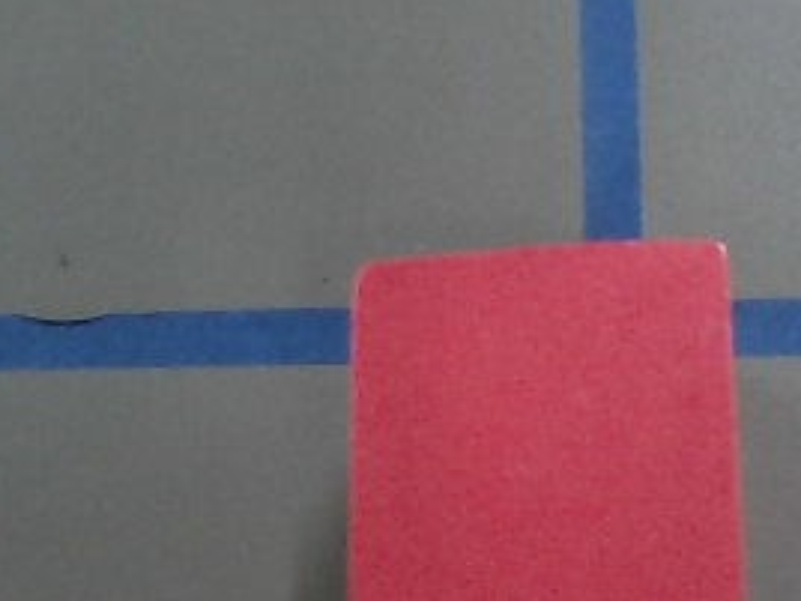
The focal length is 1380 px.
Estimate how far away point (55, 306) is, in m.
0.24
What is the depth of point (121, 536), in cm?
23.0
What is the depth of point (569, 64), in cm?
24.2
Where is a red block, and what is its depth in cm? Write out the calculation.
Pixel: (548, 500)
Edge pixels: (354, 451), (736, 451)
Apparent size = 736 − 354 = 382 px
Real size ≈ 5.0 cm
Depth = focal length × real size ÷ apparent size = 1380 × 5.0 ÷ 382 = 18.1 cm
